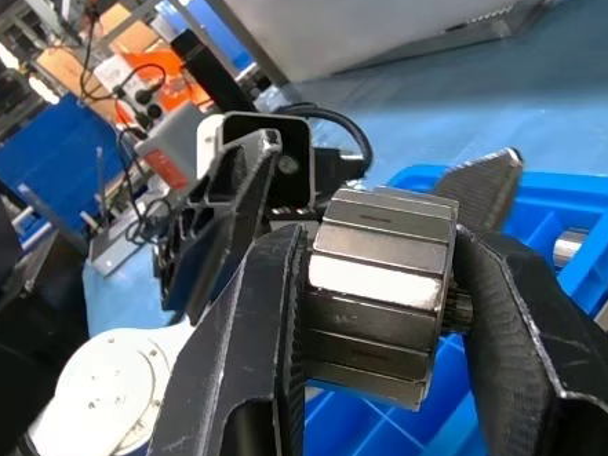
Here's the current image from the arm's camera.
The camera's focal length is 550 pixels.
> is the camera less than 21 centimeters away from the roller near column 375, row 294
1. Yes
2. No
1.
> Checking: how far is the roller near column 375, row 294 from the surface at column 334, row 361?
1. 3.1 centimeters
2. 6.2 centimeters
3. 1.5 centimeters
3.
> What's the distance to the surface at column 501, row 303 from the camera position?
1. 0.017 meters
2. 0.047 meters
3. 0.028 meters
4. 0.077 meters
4.
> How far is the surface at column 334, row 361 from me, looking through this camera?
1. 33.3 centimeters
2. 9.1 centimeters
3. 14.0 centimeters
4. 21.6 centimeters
2.
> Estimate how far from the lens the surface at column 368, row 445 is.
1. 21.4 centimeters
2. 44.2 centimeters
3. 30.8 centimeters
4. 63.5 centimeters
3.
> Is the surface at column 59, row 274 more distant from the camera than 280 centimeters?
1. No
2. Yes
1.
